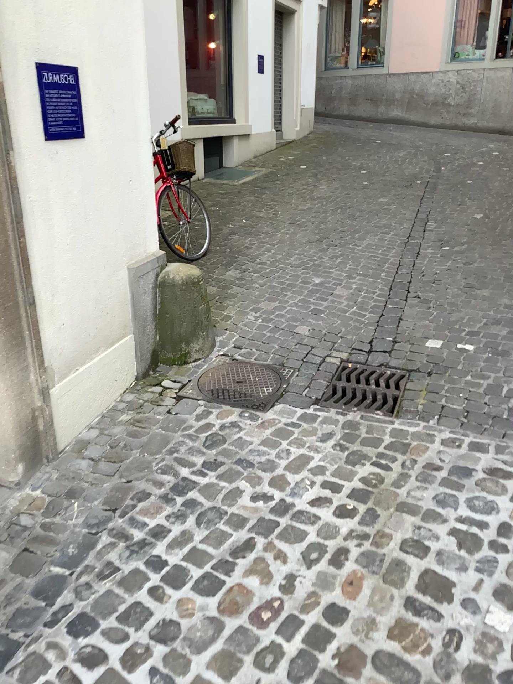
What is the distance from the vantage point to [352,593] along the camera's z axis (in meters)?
1.78

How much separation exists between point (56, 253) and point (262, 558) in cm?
146

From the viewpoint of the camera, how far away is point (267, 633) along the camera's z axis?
166 cm

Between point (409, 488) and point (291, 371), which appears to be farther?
point (291, 371)

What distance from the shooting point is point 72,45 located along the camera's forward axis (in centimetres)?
232

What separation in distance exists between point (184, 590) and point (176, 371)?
1.57m

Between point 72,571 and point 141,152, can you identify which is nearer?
point 72,571

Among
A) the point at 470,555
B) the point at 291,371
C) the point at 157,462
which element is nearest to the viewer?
the point at 470,555

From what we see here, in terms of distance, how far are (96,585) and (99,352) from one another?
3.88ft

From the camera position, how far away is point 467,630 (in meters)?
1.63

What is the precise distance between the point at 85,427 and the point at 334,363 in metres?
1.43

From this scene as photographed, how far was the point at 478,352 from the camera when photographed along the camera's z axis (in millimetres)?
3295

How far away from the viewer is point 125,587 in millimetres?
1842

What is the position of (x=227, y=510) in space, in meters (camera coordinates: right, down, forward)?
(-0.11, 0.67, 2.17)

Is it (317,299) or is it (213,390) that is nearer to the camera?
(213,390)

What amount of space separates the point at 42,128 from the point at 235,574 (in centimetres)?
180

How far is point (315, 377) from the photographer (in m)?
3.18

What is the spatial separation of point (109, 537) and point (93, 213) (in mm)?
1410

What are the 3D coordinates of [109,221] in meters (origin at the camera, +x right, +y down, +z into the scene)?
(-0.70, -0.54, 2.73)

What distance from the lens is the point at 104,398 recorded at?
286 centimetres

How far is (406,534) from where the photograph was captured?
2010 mm

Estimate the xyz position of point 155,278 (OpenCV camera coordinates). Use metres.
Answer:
(-0.57, -0.32, 3.19)

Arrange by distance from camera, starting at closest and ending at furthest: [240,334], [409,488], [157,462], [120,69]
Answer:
1. [409,488]
2. [157,462]
3. [120,69]
4. [240,334]
